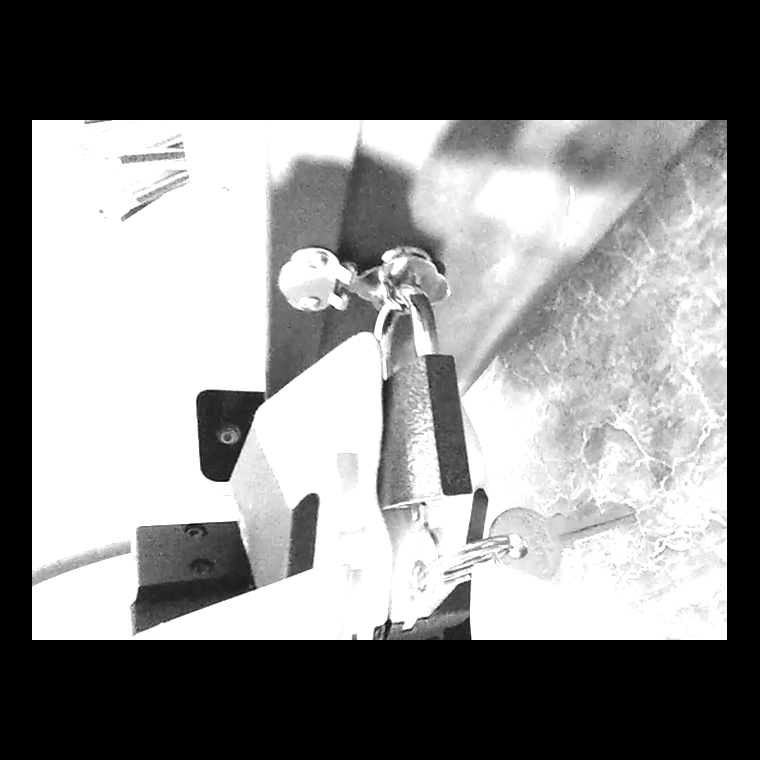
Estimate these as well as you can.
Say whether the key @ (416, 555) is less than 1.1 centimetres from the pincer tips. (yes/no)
No
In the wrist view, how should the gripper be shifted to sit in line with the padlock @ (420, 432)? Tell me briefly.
Translate 0.1 centimetres right and 2.1 centimetres up.
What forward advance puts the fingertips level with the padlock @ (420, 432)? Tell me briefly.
2.2 centimetres more.
